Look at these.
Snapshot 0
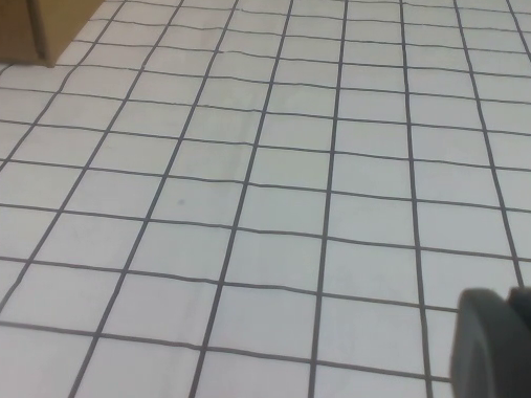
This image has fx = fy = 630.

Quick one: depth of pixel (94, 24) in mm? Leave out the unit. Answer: 487
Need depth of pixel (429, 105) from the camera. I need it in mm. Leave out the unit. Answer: 408
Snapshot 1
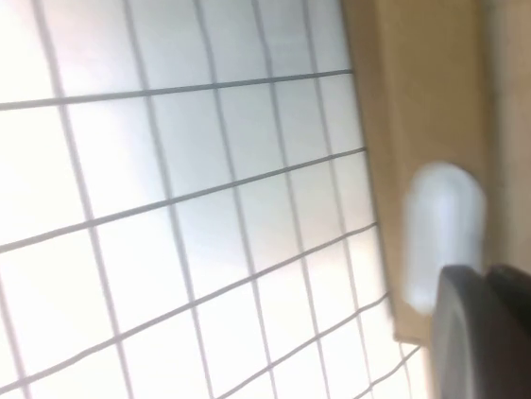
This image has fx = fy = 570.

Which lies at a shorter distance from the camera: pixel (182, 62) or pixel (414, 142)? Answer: pixel (182, 62)
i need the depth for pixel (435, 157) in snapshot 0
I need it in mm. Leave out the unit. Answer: 364
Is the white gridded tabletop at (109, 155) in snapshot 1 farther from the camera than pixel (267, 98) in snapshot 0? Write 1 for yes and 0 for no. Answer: 0
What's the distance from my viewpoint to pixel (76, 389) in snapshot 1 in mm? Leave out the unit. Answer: 224
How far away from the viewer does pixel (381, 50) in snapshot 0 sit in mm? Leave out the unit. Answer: 465
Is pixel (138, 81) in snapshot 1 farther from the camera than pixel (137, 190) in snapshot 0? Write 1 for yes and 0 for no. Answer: 0
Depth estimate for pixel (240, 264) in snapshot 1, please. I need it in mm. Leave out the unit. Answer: 283
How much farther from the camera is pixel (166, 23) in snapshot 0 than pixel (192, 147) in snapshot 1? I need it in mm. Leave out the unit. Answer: 224
